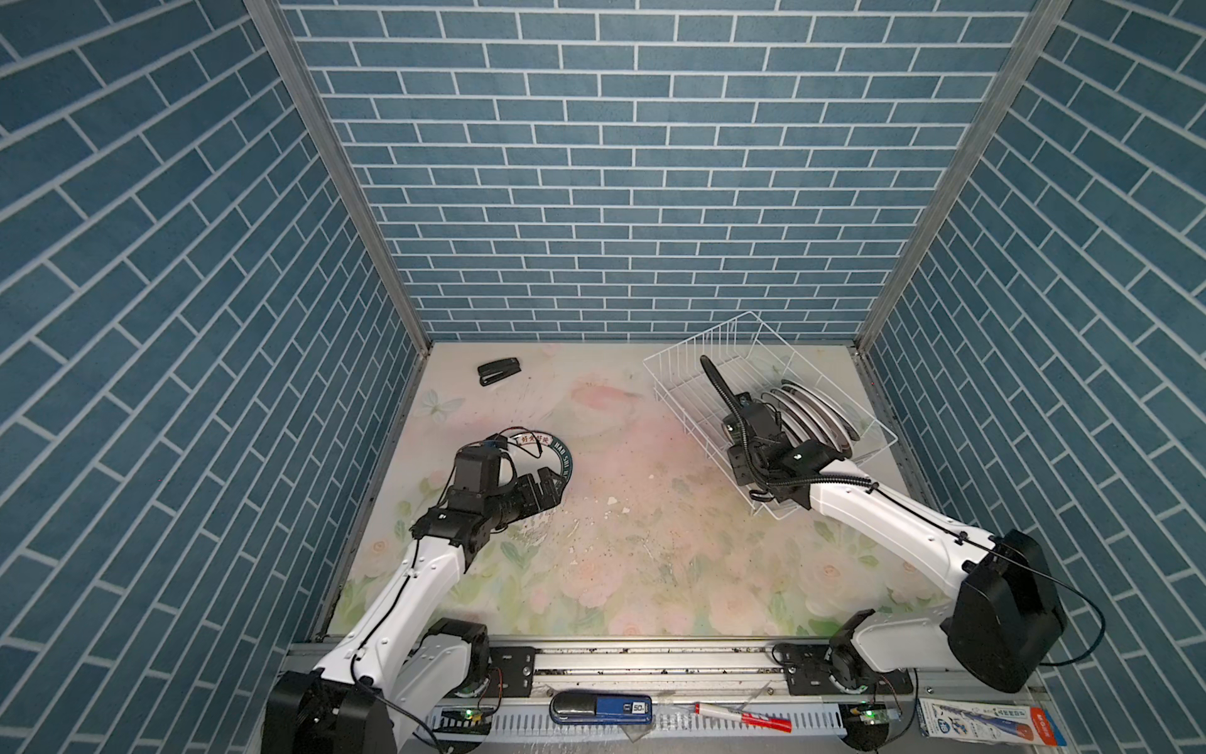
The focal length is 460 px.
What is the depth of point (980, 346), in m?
0.86
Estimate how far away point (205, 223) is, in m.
0.62
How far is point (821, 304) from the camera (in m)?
1.18
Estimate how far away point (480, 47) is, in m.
0.76
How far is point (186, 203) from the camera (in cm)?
59.1
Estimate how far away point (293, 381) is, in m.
0.78
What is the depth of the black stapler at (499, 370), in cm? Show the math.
Actual size ≈ 11.0 cm
Edges: (477, 377), (521, 363)
Size in pixels = √((521 − 477)² + (377 − 363)²) = 46 px
Distance = focal length × actual size ÷ size in pixels = 460 × 11.0 ÷ 46 = 110.0 cm
